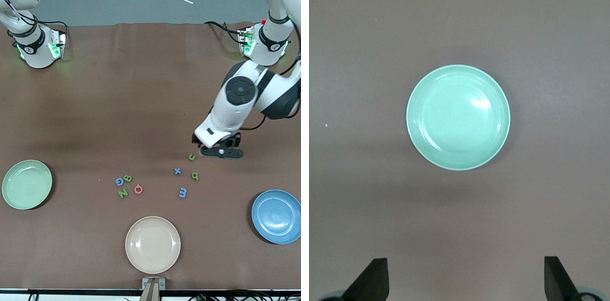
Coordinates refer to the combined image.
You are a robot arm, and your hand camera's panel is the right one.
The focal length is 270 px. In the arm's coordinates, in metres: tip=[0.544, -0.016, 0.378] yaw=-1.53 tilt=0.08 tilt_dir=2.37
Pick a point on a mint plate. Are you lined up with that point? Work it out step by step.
Mint plate: pixel (458, 116)
Spot straight below the gripper: (488, 161)
Error right in the picture ≈ -0.058 m
Error up in the picture ≈ 0.092 m
Picture right, in the arm's axes = (cos(yaw), sin(yaw)) = (cos(-1.53), sin(-1.53)) = (0.041, -0.999)
Picture up, in the arm's axes = (-sin(yaw), cos(yaw)) = (0.999, 0.041)
Move = error right × picture right + error up × picture up = -0.058 × (0.041, -0.999) + 0.092 × (0.999, 0.041) = (0.090, 0.062) m
Target = tip + move = (0.544, -0.016) + (0.090, 0.062) = (0.634, 0.046) m
Distance to move = √(0.090² + 0.062²) = 0.109 m
Lined up (within 0.02 m)? 0.109 ≥ 0.02, so no
